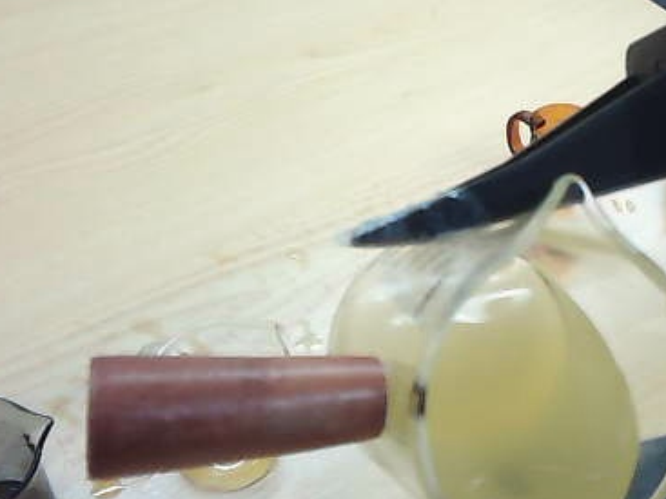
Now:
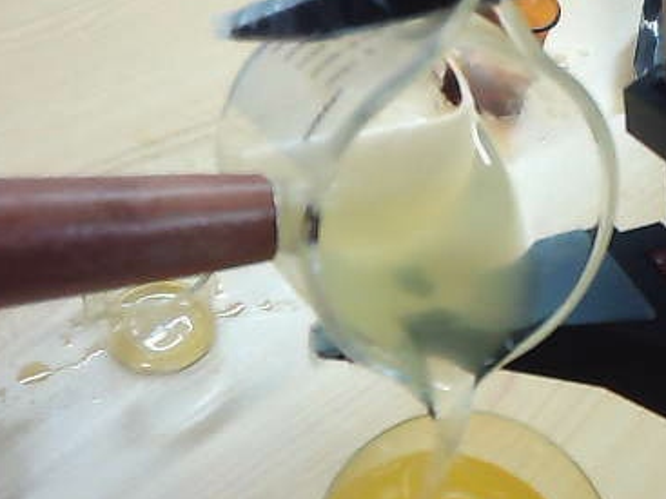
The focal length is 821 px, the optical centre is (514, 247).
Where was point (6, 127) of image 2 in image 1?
[94, 245]
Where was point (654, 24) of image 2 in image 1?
out of view
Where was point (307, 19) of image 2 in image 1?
[416, 225]
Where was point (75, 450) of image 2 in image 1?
out of view
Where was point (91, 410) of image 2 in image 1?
out of view
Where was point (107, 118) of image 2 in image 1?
[187, 237]
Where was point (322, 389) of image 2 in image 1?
out of view
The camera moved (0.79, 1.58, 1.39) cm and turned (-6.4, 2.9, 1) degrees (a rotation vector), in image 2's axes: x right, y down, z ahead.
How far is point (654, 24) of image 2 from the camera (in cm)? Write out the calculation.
In image 1: out of view, so can't triangulate
Depth by eye ≈ 59.1 cm
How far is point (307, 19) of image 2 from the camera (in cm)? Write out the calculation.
In image 1: (416, 225)
Lens distortion: small
Without the rotation = (416, 225) rotated by (6.4, -2.9, -1) degrees = (371, 134)
Parallax in y = 134 - 19 = 115 px
Pixels from centre = 134 - 247 = -113 px
Depth = (focal length * move down - pixels from centre * move ahead) / parallax = (821 * 1.58 - (-113) * 1.39) / 115 = (1297.18 - (-157.07)) / 115 = 1454.25 / 115 = 12.6 cm
